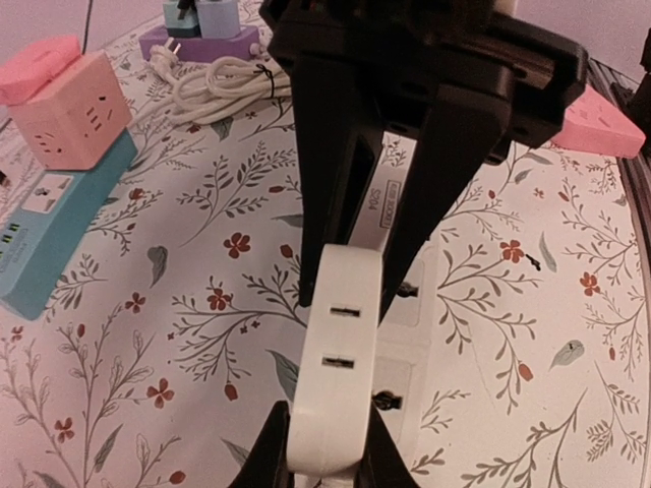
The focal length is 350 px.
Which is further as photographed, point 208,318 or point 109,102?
point 109,102

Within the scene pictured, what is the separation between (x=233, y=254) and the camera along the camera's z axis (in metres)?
0.193

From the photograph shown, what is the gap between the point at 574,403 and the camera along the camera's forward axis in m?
0.138

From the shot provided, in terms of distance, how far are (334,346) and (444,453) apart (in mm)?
105

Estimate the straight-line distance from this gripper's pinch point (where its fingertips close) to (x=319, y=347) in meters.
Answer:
0.033

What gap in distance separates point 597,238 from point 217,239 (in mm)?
268

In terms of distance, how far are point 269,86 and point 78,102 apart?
0.155 metres

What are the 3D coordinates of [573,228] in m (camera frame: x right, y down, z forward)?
(0.184, -0.008, 0.209)

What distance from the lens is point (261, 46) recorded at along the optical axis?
14.28 inches

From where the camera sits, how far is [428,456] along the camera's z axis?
0.130m

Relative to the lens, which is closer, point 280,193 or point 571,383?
point 571,383

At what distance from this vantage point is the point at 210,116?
26.0 centimetres

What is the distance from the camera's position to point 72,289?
0.576ft

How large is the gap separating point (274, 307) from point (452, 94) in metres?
0.133

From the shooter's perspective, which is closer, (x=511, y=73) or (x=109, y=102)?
(x=511, y=73)

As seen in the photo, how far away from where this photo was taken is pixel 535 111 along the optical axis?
0.088 meters

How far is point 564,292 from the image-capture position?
17.8 centimetres

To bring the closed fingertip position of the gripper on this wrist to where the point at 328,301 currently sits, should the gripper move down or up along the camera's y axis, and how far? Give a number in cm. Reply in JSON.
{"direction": "up", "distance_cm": 3.7}

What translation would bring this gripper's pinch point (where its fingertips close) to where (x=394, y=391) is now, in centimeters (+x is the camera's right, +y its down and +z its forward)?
(2.9, 1.0, 3.8)

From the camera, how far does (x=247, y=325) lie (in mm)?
168

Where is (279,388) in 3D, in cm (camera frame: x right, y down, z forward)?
(-2.0, 6.9, 15.0)

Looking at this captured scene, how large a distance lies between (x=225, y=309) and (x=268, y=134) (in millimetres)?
145

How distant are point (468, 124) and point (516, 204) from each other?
0.574 ft

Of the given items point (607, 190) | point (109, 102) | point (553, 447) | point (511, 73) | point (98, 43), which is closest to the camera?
point (511, 73)

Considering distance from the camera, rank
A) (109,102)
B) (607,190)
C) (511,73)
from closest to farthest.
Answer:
(511,73) < (109,102) < (607,190)

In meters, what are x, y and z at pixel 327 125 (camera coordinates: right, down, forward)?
(0.001, -0.032, 0.094)

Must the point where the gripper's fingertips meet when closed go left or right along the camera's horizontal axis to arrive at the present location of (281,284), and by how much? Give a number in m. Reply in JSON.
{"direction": "left", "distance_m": 0.022}
